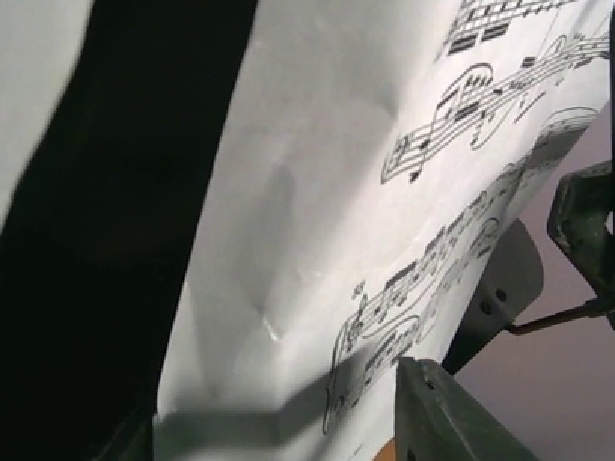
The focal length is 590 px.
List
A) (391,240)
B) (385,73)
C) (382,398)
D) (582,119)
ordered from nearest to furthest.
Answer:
(385,73), (391,240), (382,398), (582,119)

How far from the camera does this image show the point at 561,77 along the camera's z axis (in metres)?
0.131

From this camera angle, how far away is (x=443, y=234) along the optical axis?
0.106 m

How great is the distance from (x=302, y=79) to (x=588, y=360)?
0.777 meters

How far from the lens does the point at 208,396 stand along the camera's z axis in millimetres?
76

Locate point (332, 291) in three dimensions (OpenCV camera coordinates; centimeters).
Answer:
(0.3, 0.7, 7.4)

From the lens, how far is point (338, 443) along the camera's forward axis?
105mm

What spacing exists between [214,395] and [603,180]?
10.5 centimetres

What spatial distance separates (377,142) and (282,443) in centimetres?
4.8

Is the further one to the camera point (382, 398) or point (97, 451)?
point (382, 398)

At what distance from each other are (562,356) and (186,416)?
764 millimetres

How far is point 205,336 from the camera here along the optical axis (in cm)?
7.0

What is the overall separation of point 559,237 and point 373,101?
0.092 metres

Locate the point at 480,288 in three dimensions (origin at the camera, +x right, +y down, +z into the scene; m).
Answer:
(0.057, 0.019, 0.201)

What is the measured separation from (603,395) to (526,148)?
0.707 m

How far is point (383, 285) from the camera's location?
0.088 meters

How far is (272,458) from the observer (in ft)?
0.292

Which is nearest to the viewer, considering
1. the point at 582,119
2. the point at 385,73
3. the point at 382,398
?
the point at 385,73

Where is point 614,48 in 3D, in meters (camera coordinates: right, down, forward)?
(0.066, -0.039, 0.125)

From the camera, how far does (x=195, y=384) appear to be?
0.075 m

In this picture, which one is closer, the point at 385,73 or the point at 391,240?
the point at 385,73

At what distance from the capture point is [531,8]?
8.8 cm

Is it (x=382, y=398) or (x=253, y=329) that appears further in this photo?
(x=382, y=398)
